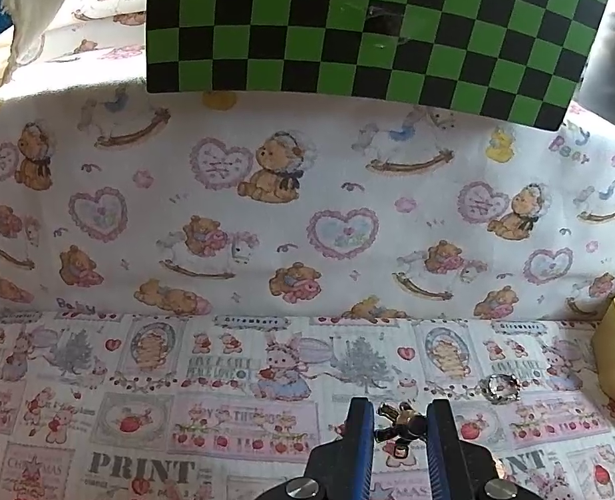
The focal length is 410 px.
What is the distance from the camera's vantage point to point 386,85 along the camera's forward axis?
5.60 inches

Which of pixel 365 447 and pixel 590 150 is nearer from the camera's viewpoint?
pixel 365 447

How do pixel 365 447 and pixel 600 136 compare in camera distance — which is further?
pixel 600 136

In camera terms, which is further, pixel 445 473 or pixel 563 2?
pixel 563 2

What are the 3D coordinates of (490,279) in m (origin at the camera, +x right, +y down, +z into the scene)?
(0.109, 0.017, 0.228)

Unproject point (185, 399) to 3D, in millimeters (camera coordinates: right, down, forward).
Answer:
(-63, 71, 188)

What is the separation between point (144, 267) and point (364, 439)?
0.166m

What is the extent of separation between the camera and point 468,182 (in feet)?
0.617

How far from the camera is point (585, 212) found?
199 millimetres

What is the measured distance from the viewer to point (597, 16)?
0.370ft

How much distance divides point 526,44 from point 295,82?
88 mm

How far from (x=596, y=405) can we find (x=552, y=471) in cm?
6.7

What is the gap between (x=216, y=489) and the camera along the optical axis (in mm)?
151

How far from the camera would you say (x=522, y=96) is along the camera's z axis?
14.1 cm

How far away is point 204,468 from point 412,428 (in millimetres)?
98

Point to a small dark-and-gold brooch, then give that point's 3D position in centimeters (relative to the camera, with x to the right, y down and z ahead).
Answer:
(401, 427), at (2.9, 5.8, 12.2)

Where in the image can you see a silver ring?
[500,388]

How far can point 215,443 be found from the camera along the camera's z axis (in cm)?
16.9

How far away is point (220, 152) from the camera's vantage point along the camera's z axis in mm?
179
